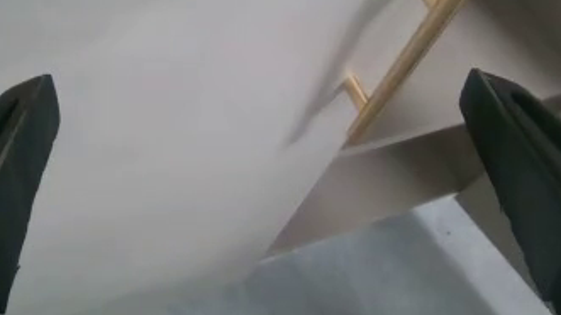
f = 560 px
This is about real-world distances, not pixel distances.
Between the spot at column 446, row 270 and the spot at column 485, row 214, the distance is 15.9 centimetres.
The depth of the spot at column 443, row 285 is 100.7 centimetres.
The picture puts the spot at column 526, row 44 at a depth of 68.9 centimetres.
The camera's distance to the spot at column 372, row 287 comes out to 96.8 centimetres.
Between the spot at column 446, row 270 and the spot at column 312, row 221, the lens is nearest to the spot at column 312, row 221.
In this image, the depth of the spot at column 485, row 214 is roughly 90.4 centimetres.
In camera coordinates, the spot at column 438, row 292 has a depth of 100.2 centimetres.
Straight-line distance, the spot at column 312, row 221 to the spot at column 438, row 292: 33.1 centimetres.
